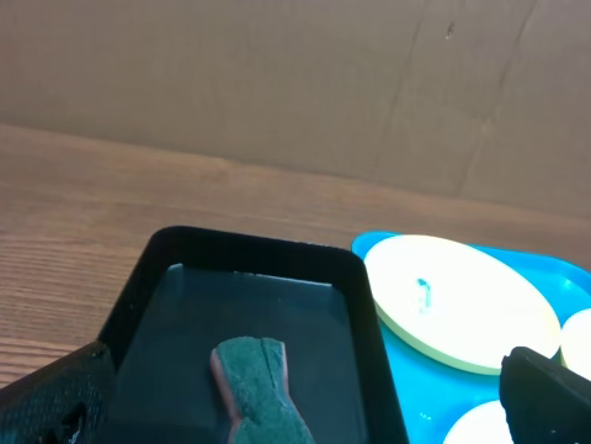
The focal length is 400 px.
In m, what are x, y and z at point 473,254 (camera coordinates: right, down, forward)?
(0.204, 0.037, 0.451)

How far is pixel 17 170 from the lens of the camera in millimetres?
476

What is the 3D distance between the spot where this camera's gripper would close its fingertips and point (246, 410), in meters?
0.16

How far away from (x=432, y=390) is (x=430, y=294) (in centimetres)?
11.8

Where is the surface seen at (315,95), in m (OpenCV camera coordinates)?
(0.030, -0.180, 0.570)

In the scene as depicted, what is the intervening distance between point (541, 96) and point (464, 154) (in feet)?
0.43

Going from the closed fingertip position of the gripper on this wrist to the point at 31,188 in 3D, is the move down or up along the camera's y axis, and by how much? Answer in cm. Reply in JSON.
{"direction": "up", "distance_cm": 7.1}

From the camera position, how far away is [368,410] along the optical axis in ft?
0.89

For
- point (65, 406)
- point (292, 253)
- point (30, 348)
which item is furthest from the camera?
point (292, 253)

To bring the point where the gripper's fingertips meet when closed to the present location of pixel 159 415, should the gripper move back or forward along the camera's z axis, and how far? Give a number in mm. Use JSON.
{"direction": "forward", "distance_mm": 152}

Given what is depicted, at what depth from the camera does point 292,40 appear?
535 millimetres

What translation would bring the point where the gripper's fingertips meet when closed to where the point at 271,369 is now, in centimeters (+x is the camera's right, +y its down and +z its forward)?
(-1.8, 6.1, 16.4)

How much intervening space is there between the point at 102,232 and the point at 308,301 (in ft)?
0.71

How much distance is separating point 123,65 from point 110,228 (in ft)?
0.88

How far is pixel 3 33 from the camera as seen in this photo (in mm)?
534

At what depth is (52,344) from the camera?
282 mm

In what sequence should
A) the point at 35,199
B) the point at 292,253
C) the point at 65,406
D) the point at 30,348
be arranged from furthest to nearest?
1. the point at 35,199
2. the point at 292,253
3. the point at 30,348
4. the point at 65,406

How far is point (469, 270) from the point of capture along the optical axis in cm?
43.7

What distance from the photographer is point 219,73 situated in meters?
0.56

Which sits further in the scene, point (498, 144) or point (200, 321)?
point (498, 144)

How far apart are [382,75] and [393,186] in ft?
0.56

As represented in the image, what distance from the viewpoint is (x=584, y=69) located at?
1.800 ft

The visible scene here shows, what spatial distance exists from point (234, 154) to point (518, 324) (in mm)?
439

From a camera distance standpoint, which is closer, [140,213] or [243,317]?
[243,317]

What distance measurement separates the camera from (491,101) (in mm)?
572

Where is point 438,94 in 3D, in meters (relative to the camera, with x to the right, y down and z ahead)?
(0.207, -0.184, 0.568)

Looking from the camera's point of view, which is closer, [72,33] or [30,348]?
[30,348]
